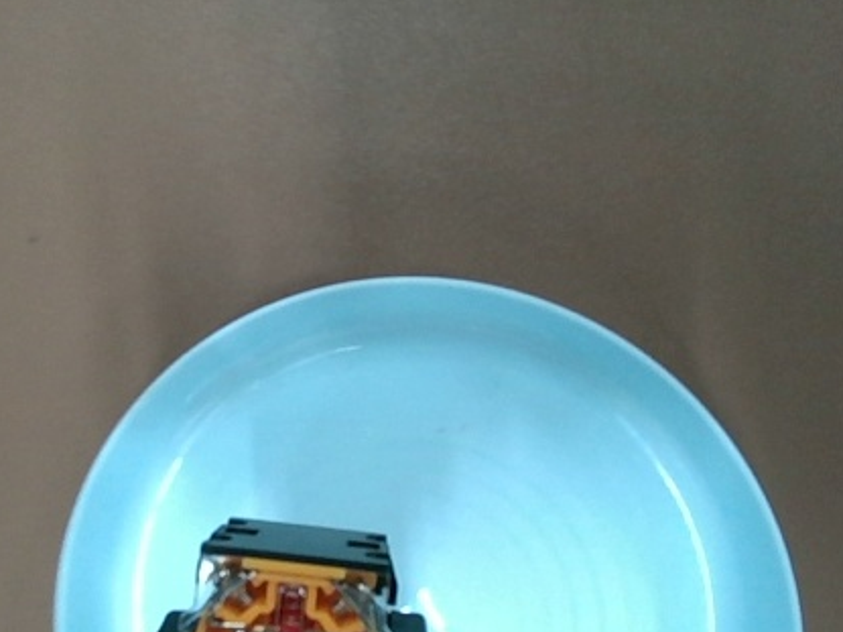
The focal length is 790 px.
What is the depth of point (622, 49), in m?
0.203
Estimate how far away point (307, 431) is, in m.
0.212
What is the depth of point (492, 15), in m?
0.207
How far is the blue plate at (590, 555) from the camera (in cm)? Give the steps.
True span ≈ 17.4 cm
Edge pixels: (101, 454), (795, 589)
Apparent span = √((795 − 101)² + (589 − 454)²) = 707 px
Distance = focal length × true span ÷ apparent span = 790 × 17.4 ÷ 707 = 19.4 cm
